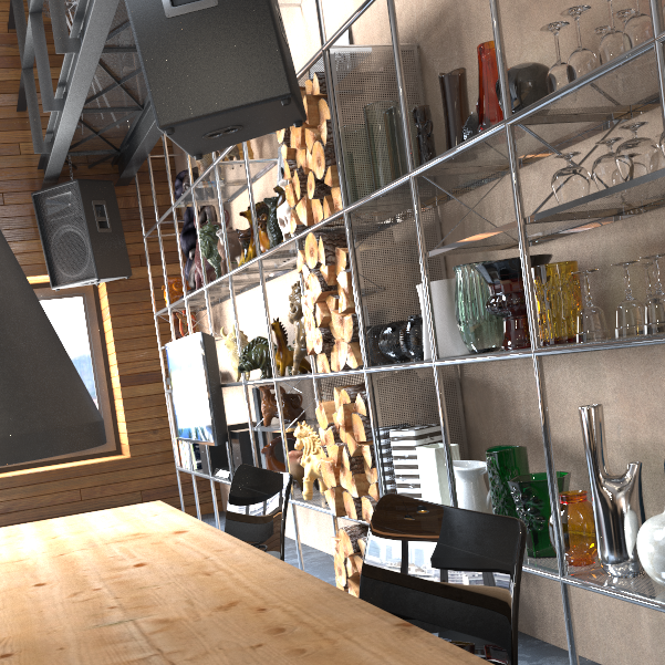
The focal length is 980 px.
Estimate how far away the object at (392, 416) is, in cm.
373.2
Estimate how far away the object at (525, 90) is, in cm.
250.6
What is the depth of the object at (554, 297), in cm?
253.3
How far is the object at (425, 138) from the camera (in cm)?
305.2
